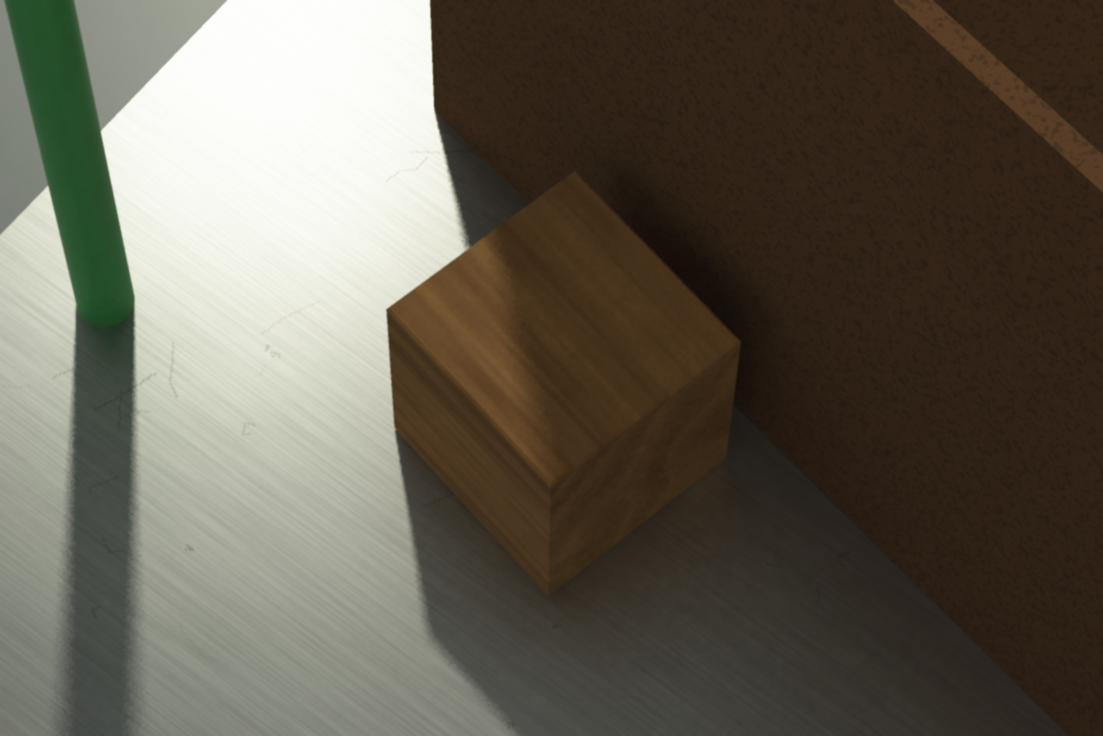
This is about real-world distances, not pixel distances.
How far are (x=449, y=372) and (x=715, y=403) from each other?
5.2 cm

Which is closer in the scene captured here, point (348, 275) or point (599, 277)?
point (599, 277)

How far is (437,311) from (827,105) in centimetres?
10.0

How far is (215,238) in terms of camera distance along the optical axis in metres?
0.705

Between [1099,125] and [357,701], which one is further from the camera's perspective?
[1099,125]

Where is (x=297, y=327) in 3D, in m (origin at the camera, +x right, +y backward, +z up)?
(-0.049, -0.696, 0.008)

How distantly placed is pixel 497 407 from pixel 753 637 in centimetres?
7.3

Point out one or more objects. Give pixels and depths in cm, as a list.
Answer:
- block [562,381]: 63.6 cm

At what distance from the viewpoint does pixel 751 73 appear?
58.7cm

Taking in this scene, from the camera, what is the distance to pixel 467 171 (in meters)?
0.712

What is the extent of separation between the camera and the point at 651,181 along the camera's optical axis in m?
0.651

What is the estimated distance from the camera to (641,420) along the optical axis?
2.080ft

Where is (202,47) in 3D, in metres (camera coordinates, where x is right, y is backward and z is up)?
(-0.071, -0.724, 0.065)

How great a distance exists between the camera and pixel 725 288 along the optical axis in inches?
25.80

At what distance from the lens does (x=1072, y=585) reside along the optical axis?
61.5 centimetres

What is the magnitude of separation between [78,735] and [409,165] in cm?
13.4

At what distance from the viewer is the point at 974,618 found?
66.1 centimetres
